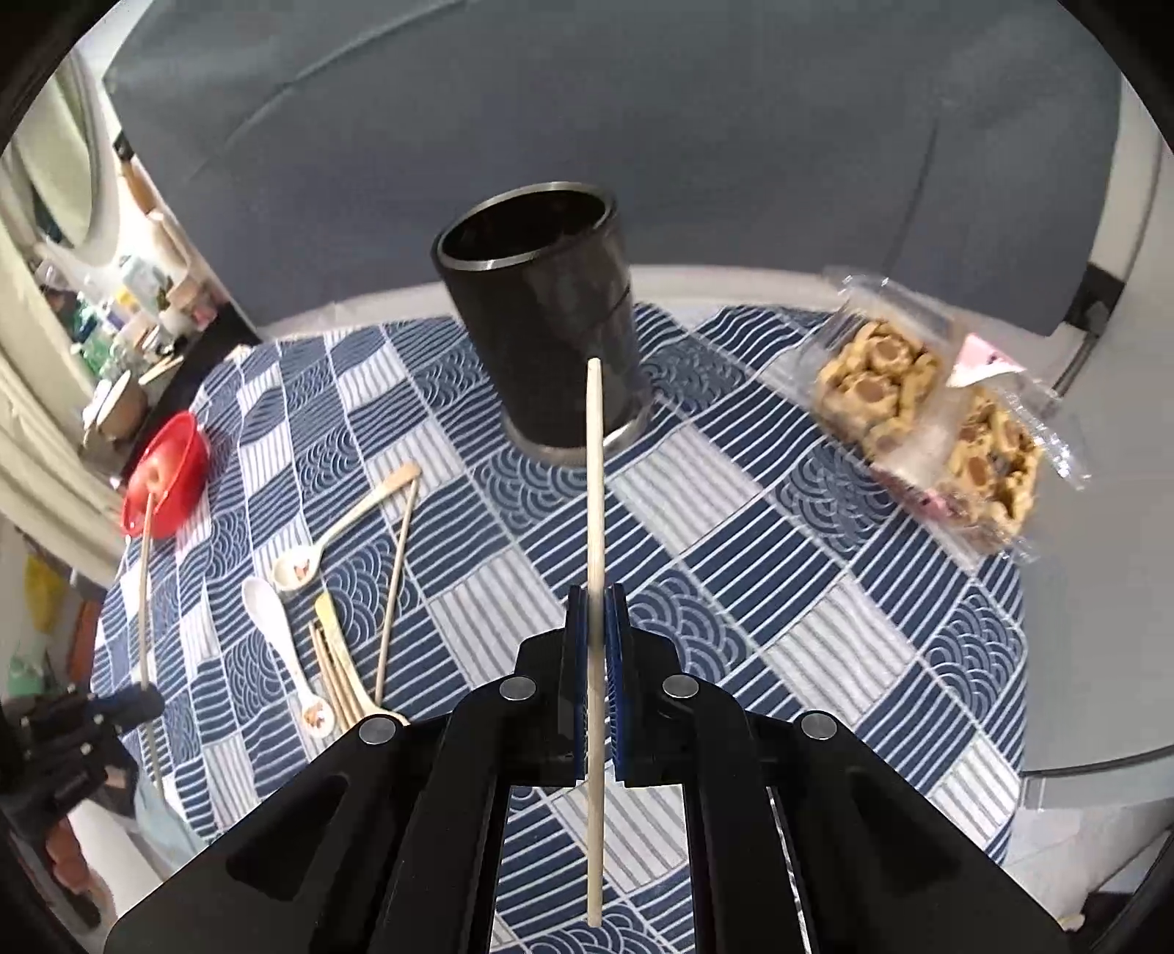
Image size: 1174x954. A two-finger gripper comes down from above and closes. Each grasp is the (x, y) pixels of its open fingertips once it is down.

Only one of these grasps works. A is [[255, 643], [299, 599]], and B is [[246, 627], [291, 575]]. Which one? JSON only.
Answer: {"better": "A", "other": "blocked"}

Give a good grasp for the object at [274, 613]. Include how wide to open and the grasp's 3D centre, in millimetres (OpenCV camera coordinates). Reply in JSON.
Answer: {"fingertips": [[257, 640], [296, 605]], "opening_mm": 56, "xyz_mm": [-250, 110, 291]}

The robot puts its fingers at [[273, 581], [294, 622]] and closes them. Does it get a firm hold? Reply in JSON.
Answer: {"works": false, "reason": "slips"}

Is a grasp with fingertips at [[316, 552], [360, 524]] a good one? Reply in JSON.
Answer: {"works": false, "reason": "too_narrow"}

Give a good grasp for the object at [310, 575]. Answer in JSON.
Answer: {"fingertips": [[336, 565], [340, 513]]}

